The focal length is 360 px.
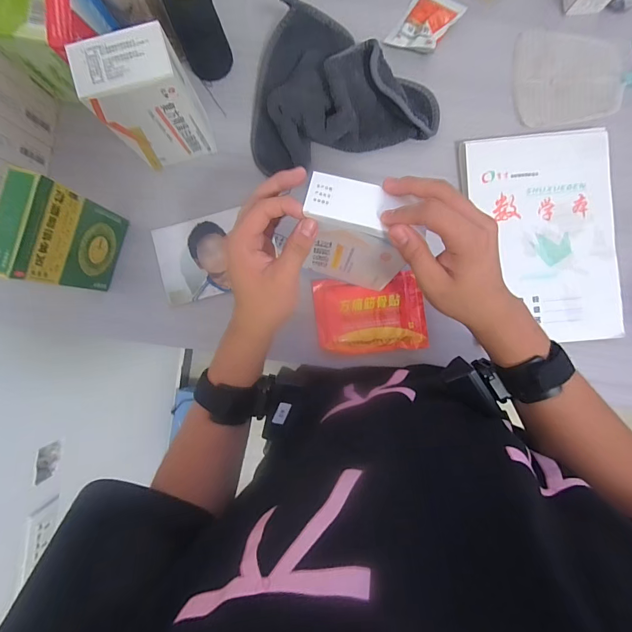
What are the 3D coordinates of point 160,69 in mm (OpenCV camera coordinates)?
(-137, -217, 314)

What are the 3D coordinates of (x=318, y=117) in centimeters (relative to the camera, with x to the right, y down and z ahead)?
(0.3, -23.4, 42.0)

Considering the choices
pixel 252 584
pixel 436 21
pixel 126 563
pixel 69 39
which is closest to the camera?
pixel 252 584

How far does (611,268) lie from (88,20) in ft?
2.07

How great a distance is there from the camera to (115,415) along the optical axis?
2.650ft

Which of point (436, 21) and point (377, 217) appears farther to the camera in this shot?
point (436, 21)

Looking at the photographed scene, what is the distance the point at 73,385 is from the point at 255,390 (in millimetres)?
560

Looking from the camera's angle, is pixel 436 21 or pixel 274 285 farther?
pixel 436 21

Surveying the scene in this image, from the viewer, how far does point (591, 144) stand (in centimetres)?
44.2

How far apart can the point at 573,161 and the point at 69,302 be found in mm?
826

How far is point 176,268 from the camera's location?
1.499ft

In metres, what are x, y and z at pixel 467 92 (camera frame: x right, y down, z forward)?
(0.195, -0.287, 0.458)

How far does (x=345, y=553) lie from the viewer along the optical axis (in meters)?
0.30

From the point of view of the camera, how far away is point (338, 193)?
11.99 inches

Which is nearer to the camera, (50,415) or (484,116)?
(484,116)

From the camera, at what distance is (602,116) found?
452mm

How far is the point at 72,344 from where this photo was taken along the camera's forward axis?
68.0cm

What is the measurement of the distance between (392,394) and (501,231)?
0.26 m

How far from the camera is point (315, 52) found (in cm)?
44.4

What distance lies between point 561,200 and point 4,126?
655 mm

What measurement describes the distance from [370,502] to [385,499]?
0.56 inches

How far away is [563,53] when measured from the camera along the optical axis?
45.9 centimetres

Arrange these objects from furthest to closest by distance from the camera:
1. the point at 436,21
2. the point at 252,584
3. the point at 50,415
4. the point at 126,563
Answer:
the point at 50,415 → the point at 436,21 → the point at 126,563 → the point at 252,584
